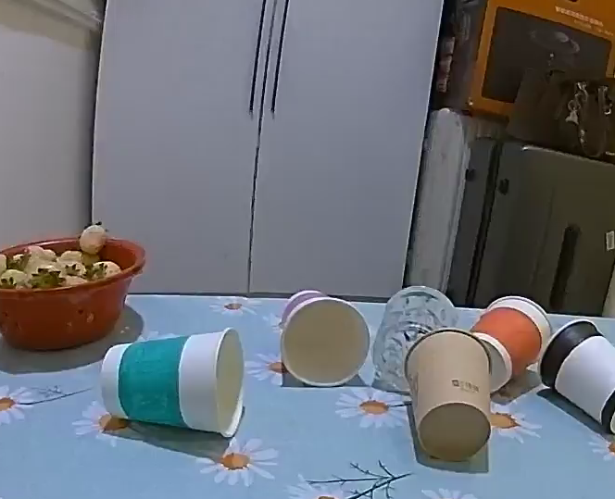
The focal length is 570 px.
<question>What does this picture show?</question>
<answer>Several cups lie tipped over on a table with a blue daisy-print tablecloth, beside a red bowl of pale strawberry-like fruit.</answer>
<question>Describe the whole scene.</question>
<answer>A table covered with a light blue, daisy-patterned cloth holds a group of cups lying on their sides and a reddish bowl filled with pale fruit. Behind the table stands a pale cabinet with two doors and long dark handles. To the right of the cabinet are a dark grey suitcase, a brown bag and an orange and black box.</answer>
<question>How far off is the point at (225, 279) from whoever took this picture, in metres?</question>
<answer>1.82</answer>
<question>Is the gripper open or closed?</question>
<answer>The gripper can't be seen in this photo, so there is no way to tell.</answer>
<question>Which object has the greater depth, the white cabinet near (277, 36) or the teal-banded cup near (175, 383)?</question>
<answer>white cabinet</answer>
